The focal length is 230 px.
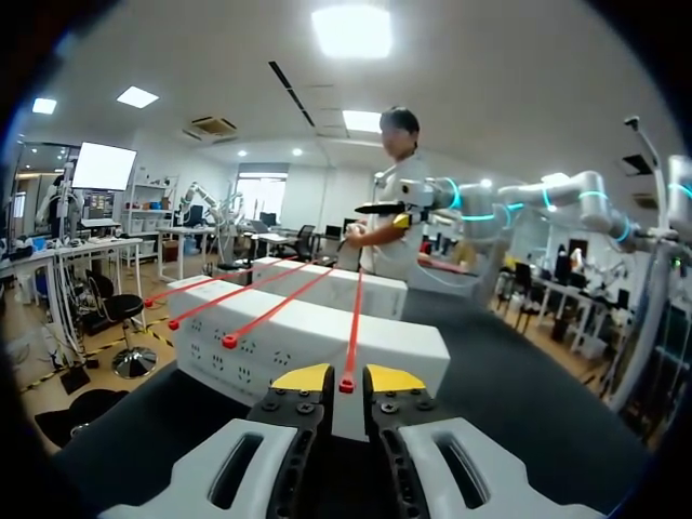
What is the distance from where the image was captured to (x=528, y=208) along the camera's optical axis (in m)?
0.696

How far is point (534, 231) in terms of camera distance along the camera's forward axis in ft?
13.837

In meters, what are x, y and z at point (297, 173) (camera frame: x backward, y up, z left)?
(-5.088, 2.261, 1.281)

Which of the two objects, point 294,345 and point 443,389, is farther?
point 443,389

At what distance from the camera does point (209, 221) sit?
472.8cm

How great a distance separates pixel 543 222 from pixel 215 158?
830.4 centimetres

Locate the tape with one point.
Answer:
(356, 320)

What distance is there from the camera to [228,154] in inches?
169.68

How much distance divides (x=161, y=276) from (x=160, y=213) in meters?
1.937

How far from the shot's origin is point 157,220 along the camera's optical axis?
10.713 feet

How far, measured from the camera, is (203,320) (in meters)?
0.179

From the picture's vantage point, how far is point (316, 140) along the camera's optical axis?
11.915 feet

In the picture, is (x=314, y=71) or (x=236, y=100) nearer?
(x=314, y=71)

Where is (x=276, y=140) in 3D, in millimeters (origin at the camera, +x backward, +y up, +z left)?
(-3662, 2394, 1406)

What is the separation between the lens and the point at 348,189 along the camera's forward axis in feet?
16.390

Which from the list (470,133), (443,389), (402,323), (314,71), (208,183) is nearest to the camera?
(402,323)

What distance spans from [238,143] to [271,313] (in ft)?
15.930

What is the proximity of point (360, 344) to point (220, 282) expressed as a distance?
0.178 metres
